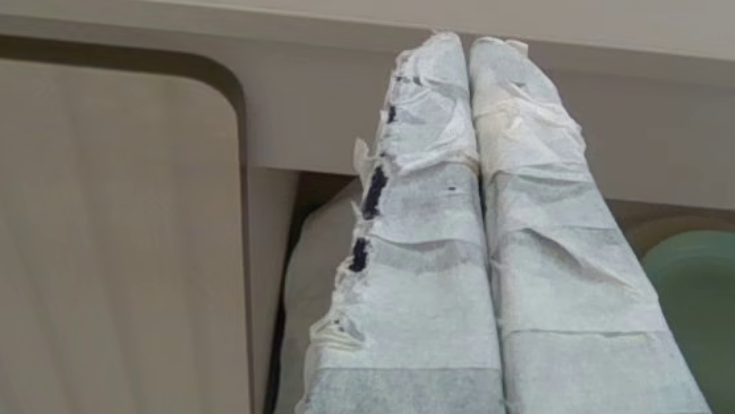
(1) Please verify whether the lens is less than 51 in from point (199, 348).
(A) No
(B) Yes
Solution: (B)
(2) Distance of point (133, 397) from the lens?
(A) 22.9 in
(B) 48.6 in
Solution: (A)
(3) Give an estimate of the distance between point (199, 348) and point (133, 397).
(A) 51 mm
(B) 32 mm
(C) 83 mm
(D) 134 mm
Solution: (C)
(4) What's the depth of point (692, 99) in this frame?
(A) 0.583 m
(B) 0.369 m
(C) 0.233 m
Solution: (B)
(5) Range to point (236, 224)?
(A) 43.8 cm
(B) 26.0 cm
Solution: (A)
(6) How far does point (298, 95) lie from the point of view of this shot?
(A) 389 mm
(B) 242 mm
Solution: (A)
